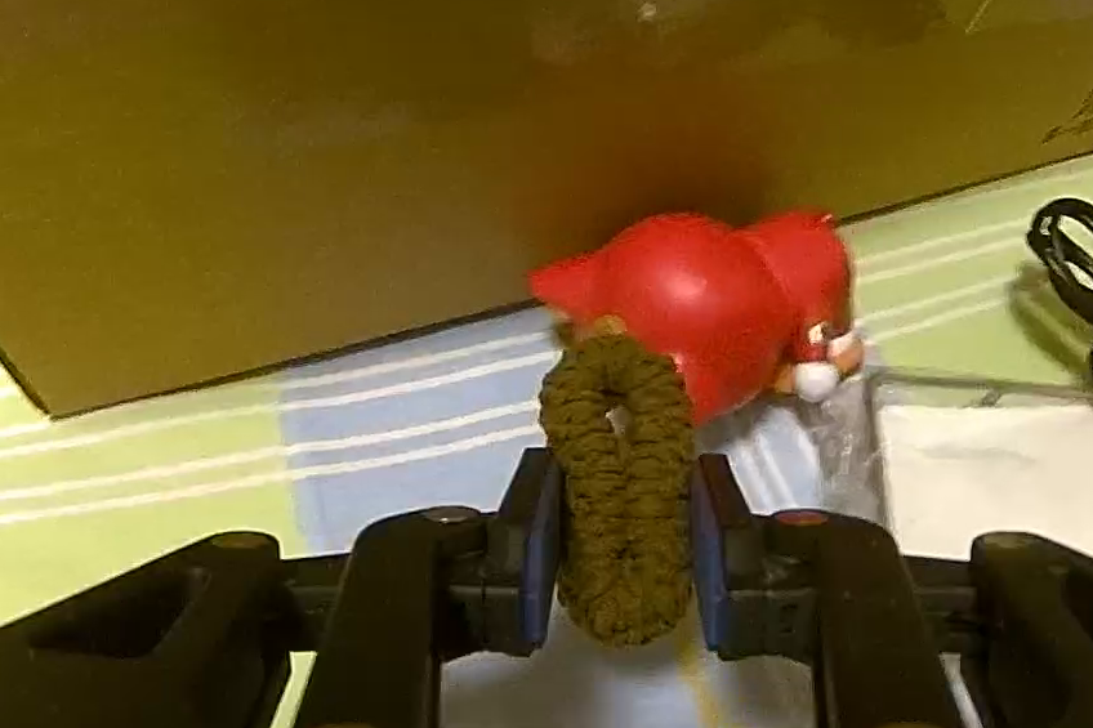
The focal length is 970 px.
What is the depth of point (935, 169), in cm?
25.9
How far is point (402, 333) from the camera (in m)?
0.227
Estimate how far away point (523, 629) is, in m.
0.100
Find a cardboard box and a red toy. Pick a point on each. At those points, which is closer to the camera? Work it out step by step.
Cardboard box: pixel (294, 101), depth ≈ 15.3 cm
Red toy: pixel (745, 304), depth ≈ 19.9 cm
Depths: 15.3 < 19.9
Closer to the camera: cardboard box
